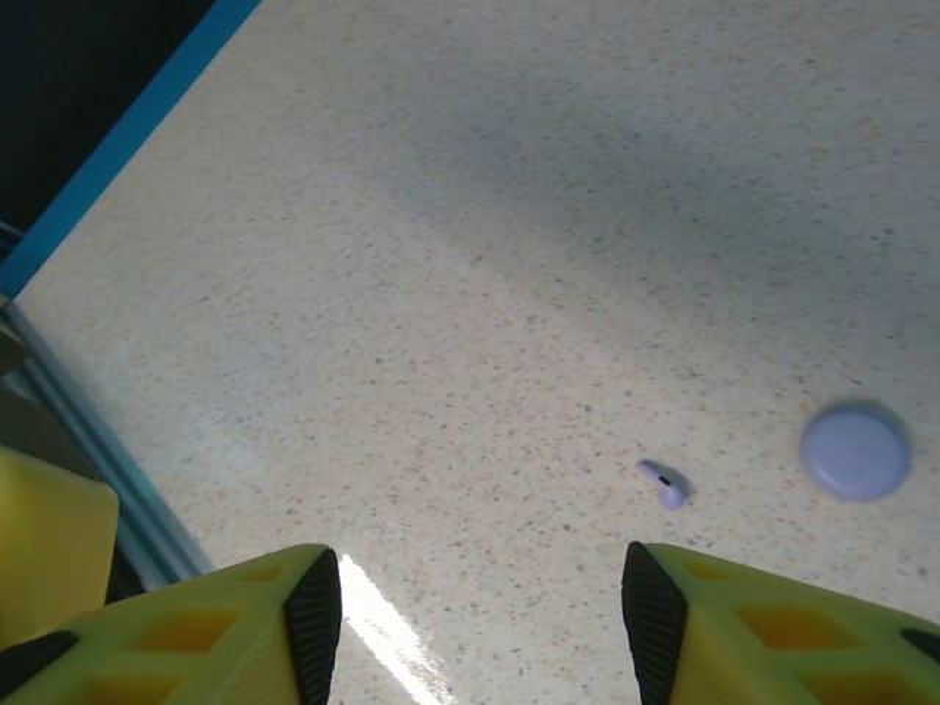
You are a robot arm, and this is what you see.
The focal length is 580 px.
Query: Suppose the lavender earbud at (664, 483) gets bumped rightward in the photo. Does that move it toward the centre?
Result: no
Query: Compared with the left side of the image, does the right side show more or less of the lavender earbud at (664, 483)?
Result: more
